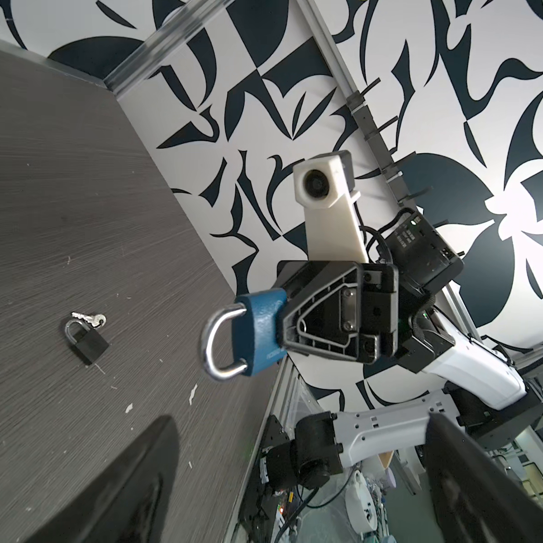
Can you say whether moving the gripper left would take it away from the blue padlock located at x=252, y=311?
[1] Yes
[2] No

[2] No

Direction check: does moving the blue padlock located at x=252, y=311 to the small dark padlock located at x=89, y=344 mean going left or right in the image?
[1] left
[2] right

[1] left

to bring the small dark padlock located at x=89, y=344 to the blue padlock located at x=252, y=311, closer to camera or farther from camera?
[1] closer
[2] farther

[1] closer

